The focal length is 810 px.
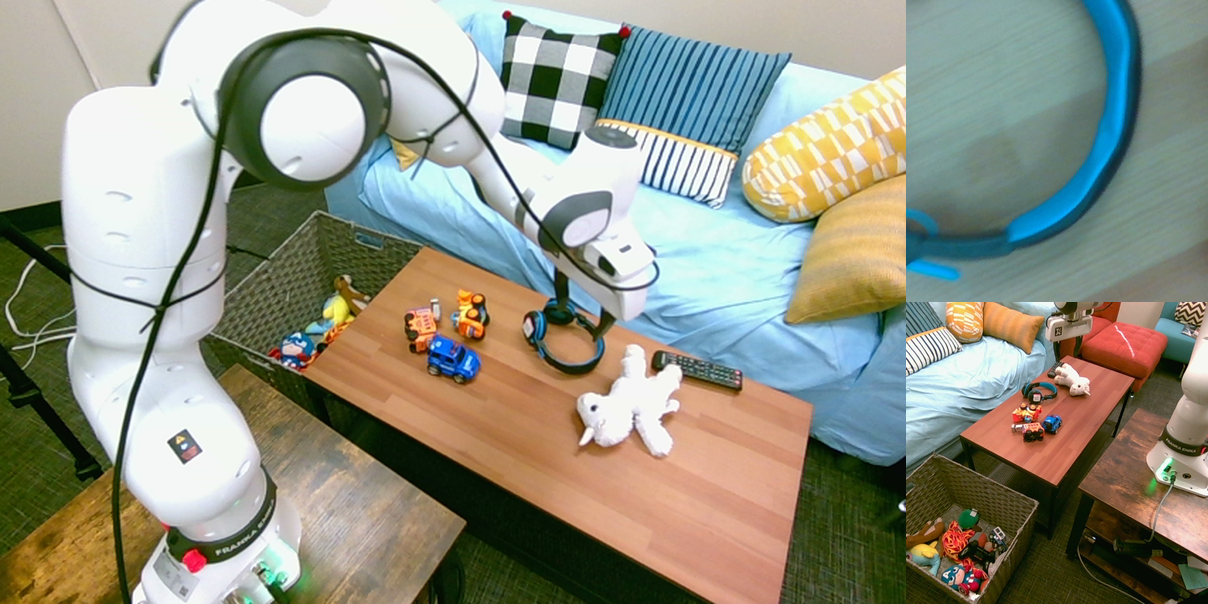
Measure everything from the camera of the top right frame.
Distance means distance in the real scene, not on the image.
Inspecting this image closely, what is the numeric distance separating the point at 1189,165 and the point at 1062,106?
56 millimetres

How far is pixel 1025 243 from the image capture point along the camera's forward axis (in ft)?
1.012

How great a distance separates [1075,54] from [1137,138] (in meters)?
0.042

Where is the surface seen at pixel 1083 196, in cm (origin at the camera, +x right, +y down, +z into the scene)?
(1.0, 1.7, 30.8)

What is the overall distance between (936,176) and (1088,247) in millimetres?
67

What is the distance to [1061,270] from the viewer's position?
326mm

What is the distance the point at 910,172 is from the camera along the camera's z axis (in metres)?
0.327

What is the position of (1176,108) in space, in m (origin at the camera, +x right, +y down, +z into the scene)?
(0.048, -0.017, 0.326)

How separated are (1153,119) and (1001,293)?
92 millimetres

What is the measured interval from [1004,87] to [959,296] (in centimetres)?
8.5

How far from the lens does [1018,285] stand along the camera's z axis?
1.068 ft

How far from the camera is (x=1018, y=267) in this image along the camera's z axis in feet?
1.068

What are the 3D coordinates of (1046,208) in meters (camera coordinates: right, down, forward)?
(-0.004, 0.022, 0.310)

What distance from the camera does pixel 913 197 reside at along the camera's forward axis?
327 mm

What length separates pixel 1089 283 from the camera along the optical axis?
32.6cm

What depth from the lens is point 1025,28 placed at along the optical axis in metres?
0.328

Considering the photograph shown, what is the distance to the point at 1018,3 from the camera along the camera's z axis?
0.328 meters

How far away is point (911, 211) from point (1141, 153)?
0.095 metres
